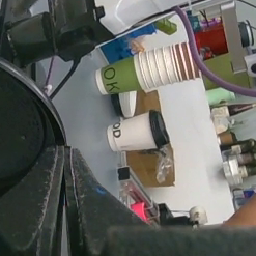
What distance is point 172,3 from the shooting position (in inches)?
18.93

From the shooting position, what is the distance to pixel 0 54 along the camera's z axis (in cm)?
50.4

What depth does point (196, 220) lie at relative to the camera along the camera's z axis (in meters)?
1.172

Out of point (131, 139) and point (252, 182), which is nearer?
point (131, 139)

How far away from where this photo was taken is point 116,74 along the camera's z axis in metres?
0.923

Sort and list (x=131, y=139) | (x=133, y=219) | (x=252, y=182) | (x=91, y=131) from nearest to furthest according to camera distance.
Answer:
1. (x=133, y=219)
2. (x=91, y=131)
3. (x=131, y=139)
4. (x=252, y=182)

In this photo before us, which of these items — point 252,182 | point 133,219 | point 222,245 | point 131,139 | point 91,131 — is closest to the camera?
point 222,245

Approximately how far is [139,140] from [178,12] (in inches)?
18.08

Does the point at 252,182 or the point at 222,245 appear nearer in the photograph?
the point at 222,245

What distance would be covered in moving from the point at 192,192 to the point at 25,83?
2539 mm

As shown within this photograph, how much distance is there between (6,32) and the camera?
0.524 m

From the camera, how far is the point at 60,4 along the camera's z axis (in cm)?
49.7

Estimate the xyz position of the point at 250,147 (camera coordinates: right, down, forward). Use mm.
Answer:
(761, 120, 2712)

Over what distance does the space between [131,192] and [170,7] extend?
575 mm

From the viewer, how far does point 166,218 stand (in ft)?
3.799

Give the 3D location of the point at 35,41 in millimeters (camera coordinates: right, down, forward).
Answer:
(-121, -113, 521)

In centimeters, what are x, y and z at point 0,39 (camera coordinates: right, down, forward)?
(-16.8, -11.7, 51.5)

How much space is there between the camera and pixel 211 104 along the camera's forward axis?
2891mm

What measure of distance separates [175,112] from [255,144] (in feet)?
1.750

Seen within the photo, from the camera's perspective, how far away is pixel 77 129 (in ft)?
2.419

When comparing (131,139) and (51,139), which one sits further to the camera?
(131,139)

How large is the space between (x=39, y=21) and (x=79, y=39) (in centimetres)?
6.6

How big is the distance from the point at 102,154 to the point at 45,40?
381mm
